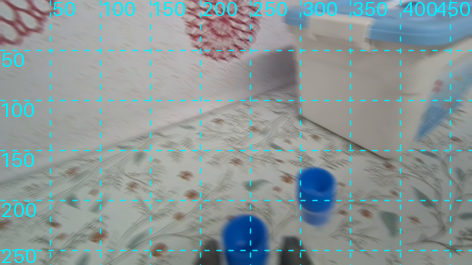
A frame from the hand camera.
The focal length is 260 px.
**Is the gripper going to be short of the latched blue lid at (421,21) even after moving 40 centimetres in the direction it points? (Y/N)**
N

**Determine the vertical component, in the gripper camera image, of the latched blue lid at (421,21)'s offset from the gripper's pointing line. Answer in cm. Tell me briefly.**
Go 3.5 centimetres up.

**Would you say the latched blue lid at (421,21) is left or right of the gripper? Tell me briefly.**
The latched blue lid at (421,21)? right.

